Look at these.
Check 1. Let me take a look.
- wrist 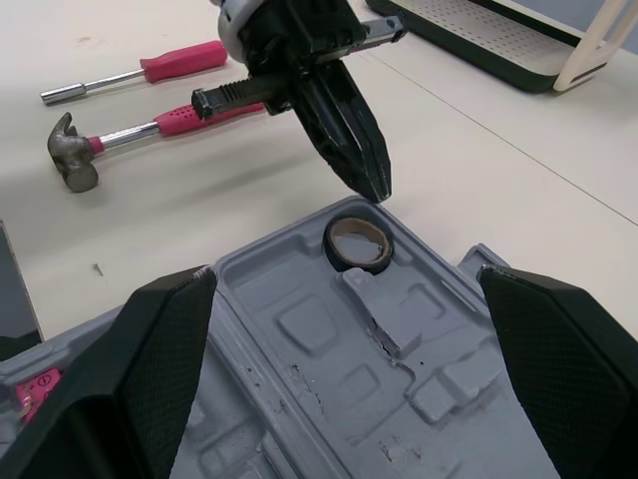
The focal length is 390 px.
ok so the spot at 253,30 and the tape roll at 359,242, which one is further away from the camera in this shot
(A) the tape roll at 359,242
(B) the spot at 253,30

A

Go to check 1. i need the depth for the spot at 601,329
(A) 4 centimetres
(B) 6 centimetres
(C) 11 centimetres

B

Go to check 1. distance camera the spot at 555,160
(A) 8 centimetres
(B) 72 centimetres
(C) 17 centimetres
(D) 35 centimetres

D

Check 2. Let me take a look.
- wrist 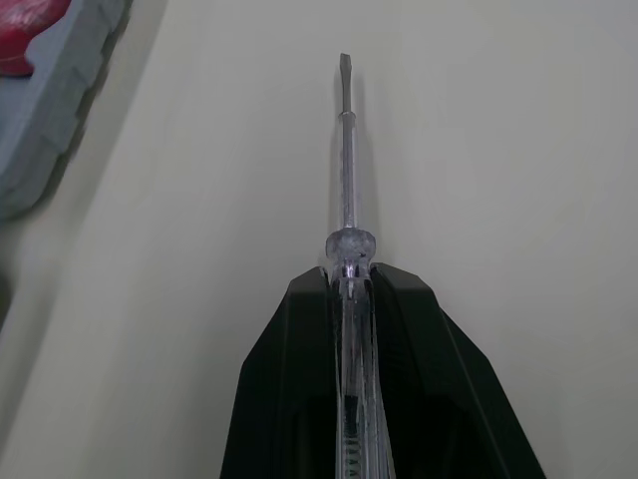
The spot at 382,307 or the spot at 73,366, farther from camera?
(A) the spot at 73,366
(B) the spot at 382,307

A

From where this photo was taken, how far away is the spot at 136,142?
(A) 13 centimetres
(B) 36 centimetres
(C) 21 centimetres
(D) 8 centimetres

A

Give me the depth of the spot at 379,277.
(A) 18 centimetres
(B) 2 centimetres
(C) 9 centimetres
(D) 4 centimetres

C

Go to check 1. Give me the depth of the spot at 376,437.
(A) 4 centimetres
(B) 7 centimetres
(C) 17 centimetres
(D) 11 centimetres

C

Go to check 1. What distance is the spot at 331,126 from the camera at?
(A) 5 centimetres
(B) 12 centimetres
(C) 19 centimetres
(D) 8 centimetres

C

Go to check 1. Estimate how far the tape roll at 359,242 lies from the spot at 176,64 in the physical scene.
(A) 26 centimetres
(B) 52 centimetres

A

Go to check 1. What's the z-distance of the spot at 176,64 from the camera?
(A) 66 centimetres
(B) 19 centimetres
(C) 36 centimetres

C

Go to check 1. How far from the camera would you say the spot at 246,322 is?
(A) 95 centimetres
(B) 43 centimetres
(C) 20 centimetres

C

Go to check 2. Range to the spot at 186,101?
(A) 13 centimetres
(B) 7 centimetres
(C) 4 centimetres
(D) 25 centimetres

A

